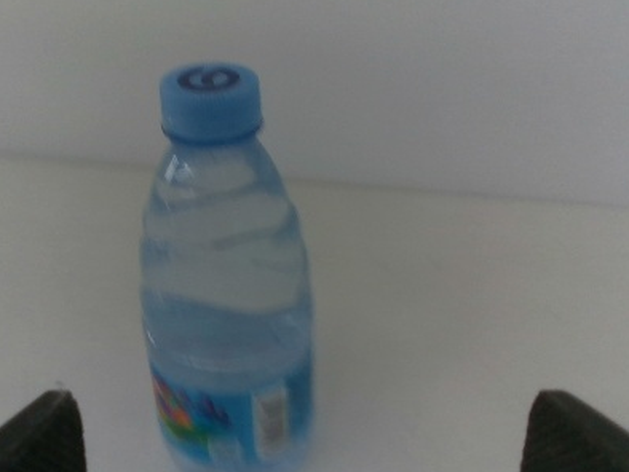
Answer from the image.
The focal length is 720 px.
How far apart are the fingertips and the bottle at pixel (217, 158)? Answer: About 120 millimetres straight-line.
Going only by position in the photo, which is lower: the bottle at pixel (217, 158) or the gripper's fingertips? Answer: In the photo, the gripper's fingertips appear lower than the bottle at pixel (217, 158).
